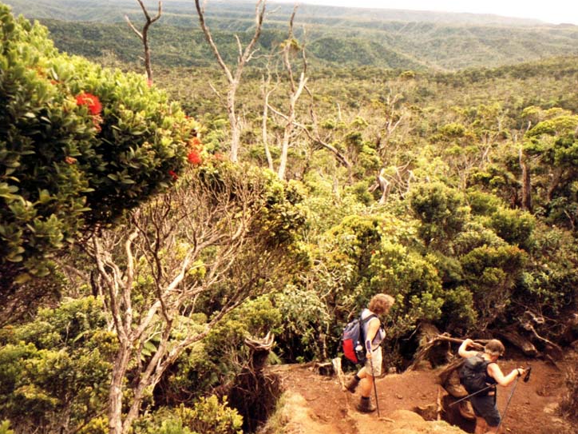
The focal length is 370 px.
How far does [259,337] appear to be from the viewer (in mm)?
8670

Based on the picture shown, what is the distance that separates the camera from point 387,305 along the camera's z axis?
5.45m

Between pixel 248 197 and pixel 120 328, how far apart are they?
274 centimetres

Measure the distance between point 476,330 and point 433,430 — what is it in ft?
21.7

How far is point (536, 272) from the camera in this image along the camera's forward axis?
11.8m

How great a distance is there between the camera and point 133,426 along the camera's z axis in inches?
227

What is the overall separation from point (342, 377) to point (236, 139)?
28.2ft

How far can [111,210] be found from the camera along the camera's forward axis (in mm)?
3954

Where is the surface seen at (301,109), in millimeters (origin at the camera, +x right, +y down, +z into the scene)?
(1466, -12914, 44178)

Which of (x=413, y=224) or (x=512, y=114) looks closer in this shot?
(x=413, y=224)

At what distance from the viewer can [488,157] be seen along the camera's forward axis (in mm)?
25320

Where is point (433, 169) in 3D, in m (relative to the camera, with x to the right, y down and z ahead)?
(6.90, -2.29, 17.61)

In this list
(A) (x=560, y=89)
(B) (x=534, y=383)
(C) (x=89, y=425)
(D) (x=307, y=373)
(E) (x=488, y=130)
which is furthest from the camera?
(A) (x=560, y=89)

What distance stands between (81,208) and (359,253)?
729cm

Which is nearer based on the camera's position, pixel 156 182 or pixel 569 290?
pixel 156 182

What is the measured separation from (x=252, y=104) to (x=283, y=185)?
47.0 metres

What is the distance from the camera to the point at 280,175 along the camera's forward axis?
12247mm

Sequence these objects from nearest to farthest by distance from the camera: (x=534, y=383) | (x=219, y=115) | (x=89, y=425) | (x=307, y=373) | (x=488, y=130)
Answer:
(x=89, y=425), (x=307, y=373), (x=534, y=383), (x=488, y=130), (x=219, y=115)

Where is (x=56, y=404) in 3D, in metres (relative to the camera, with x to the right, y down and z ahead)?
(-4.07, 3.26, 6.36)

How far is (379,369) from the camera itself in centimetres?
564

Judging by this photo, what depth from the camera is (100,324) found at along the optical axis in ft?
25.9

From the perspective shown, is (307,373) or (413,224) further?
(413,224)

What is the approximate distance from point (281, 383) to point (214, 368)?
155 cm
